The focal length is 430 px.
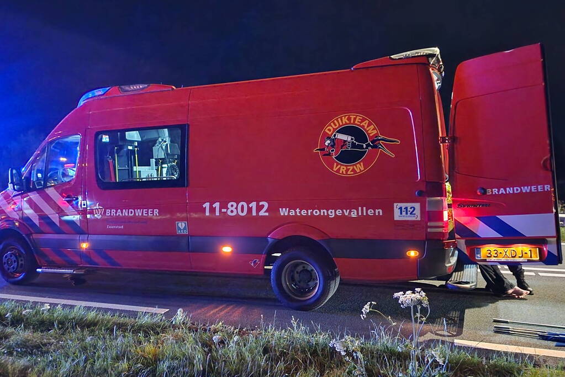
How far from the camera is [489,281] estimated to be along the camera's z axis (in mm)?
5410

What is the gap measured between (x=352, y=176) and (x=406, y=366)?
2.21 meters

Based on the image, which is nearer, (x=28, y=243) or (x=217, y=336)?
(x=217, y=336)

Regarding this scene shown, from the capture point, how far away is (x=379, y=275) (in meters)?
4.83

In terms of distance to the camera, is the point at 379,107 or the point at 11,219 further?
the point at 11,219

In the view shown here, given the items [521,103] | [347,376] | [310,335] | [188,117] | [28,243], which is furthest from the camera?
[28,243]

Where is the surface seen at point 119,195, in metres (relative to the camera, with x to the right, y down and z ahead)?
(-2.28, 0.09, 5.99)

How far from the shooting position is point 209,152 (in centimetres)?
550

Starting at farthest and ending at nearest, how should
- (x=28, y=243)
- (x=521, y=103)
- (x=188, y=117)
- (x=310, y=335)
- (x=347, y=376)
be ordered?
(x=28, y=243) > (x=188, y=117) > (x=521, y=103) > (x=310, y=335) > (x=347, y=376)

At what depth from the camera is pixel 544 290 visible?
5.55 meters

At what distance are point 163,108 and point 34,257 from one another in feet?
10.8

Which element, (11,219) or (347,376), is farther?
(11,219)

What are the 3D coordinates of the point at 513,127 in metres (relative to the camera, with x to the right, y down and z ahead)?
(2.45, -0.65, 4.56)

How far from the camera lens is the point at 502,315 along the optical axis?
4.64 meters

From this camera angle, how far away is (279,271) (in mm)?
5172

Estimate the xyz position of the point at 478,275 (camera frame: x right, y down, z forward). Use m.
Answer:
(2.95, 1.31, 6.45)

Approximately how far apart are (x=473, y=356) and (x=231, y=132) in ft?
11.8

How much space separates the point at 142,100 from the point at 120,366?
3.86 m

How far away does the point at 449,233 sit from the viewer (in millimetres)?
4758

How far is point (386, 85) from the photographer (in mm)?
4742

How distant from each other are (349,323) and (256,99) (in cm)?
284

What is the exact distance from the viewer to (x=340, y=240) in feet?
16.1

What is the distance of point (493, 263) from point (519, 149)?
1249mm
